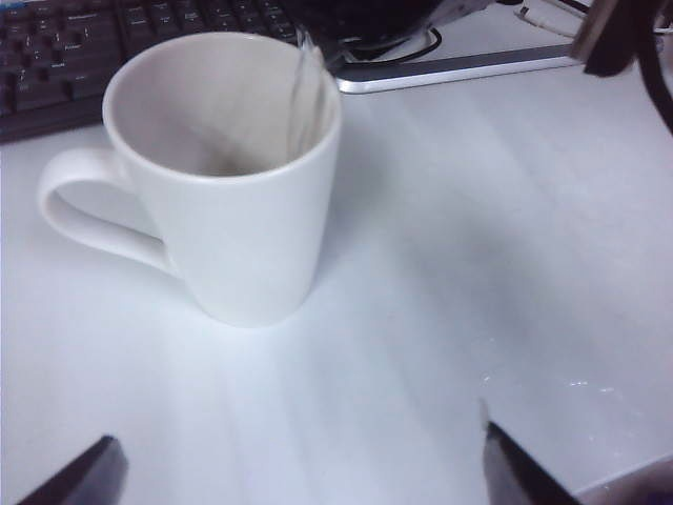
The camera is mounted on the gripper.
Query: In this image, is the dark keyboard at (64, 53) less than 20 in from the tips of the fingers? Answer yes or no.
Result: Yes.
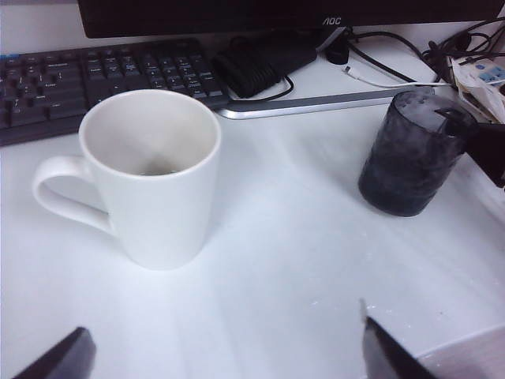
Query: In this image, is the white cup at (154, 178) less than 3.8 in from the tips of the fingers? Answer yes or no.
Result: No.
